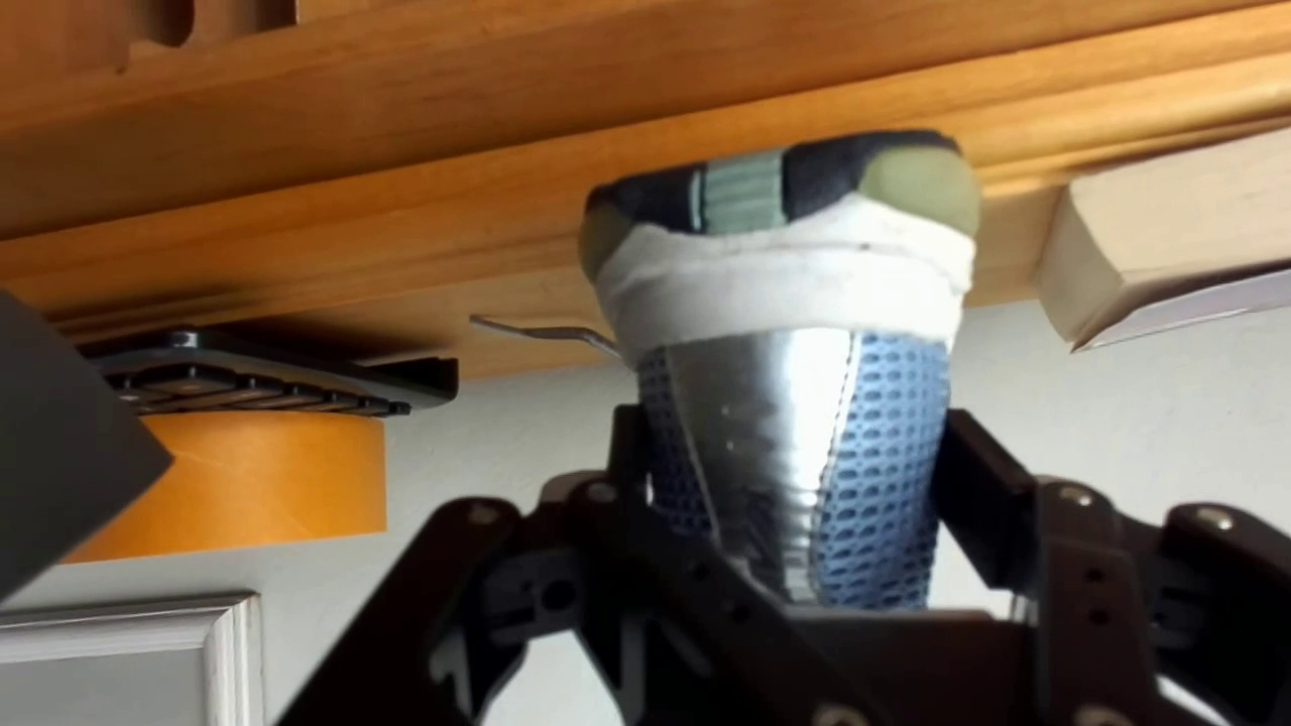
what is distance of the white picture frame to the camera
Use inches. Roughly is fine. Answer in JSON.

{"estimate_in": 18}

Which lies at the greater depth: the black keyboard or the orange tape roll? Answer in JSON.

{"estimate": "orange tape roll"}

